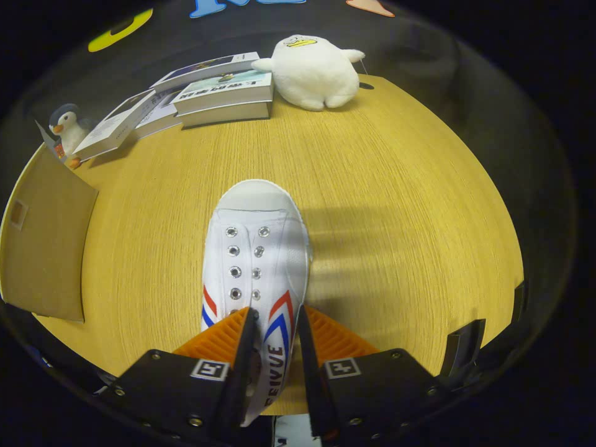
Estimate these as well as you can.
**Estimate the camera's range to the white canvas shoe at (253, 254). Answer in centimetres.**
14.5

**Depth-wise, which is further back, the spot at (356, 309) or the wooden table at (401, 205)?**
wooden table at (401, 205)

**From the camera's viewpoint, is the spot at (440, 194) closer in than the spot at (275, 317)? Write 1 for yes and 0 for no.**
0

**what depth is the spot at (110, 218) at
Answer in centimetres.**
22.0

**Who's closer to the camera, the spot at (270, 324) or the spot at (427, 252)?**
spot at (270, 324)

